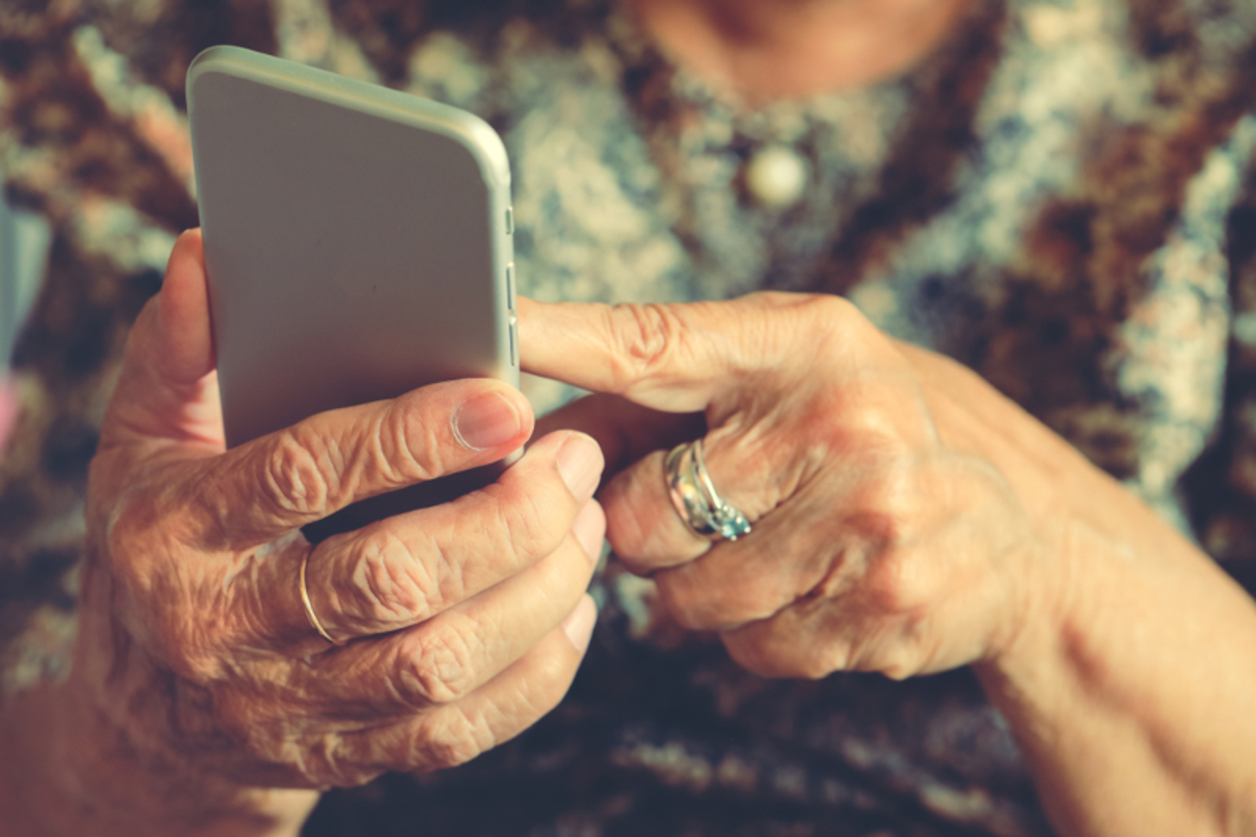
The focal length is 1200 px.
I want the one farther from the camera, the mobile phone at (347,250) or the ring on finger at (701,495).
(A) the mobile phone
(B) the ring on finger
(B) the ring on finger
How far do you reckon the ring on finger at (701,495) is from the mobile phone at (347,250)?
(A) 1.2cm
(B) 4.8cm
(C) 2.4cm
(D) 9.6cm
(D) 9.6cm
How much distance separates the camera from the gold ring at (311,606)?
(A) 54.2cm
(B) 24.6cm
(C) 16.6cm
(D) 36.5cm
(B) 24.6cm
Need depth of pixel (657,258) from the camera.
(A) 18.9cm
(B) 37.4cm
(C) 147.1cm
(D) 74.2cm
(B) 37.4cm
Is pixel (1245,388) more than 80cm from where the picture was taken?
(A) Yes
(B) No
(B) No
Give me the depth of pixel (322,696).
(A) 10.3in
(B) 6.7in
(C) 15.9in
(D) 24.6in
(A) 10.3in
